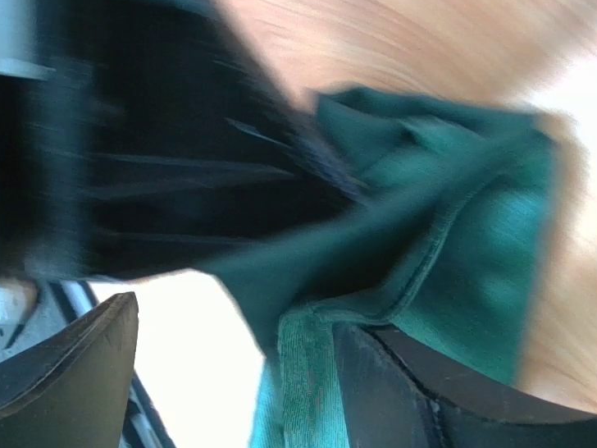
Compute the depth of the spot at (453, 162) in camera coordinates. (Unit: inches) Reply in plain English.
Measured from the camera, the spot at (453, 162) is 5.5 in away.
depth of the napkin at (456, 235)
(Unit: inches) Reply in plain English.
The depth of the napkin at (456, 235) is 6.0 in.
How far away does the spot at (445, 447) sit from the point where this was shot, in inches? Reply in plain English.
The camera is separated from the spot at (445, 447) by 2.7 in.
